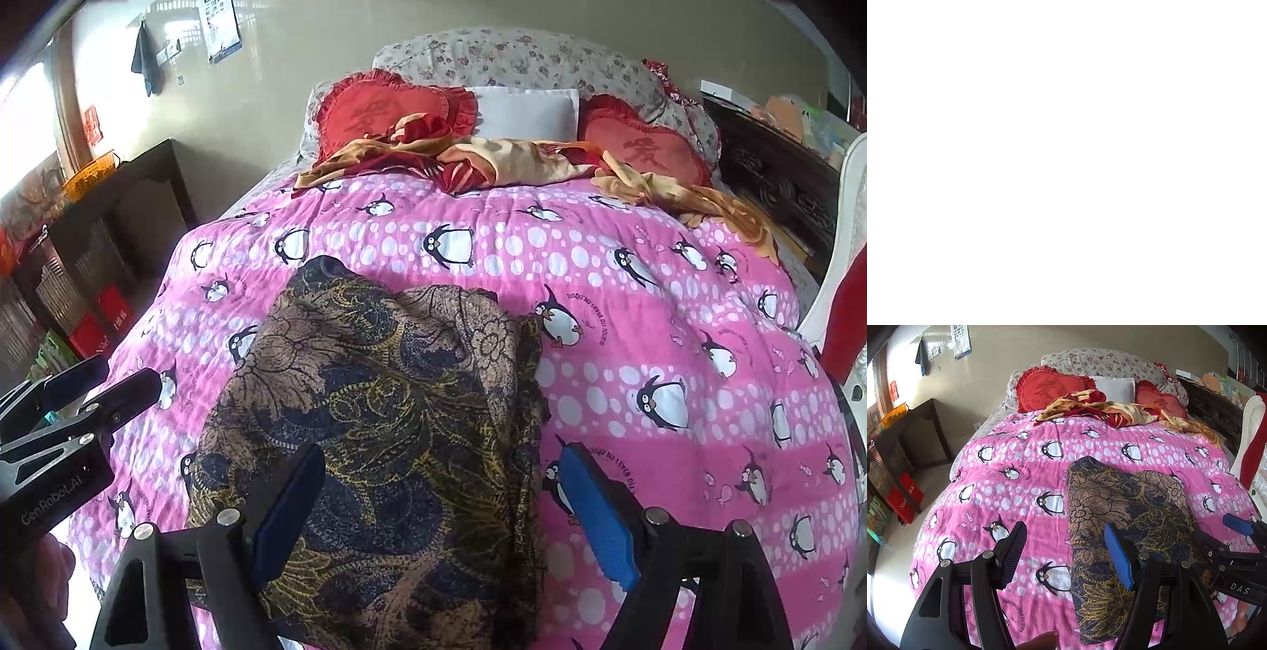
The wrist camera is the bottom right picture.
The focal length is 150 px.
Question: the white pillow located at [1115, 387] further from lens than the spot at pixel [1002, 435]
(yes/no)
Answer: yes

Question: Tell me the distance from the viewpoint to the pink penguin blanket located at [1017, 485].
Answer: Looks like 305mm.

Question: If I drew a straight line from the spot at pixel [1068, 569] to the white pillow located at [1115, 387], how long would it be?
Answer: My estimate is 897mm.

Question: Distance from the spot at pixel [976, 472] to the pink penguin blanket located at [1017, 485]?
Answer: Just about 128mm.

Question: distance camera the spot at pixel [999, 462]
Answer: Around 351mm.

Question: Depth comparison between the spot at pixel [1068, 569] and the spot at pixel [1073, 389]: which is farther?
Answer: Probably the spot at pixel [1073, 389].

